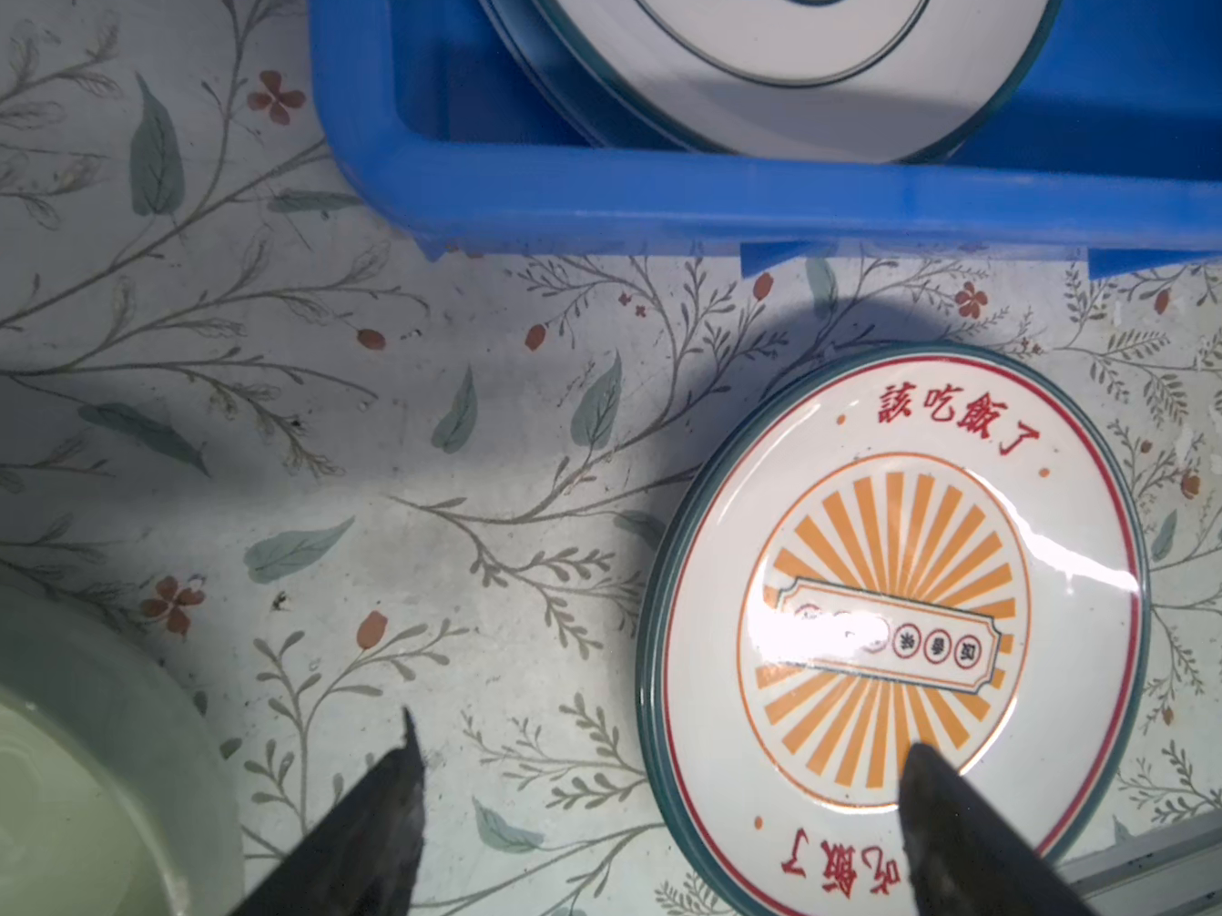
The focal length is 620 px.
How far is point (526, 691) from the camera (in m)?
0.21
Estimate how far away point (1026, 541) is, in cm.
24.4
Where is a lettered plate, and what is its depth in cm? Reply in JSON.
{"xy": [901, 576], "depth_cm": 23.1}
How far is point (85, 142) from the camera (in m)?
0.17
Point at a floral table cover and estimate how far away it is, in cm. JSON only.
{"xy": [141, 391], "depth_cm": 17.3}
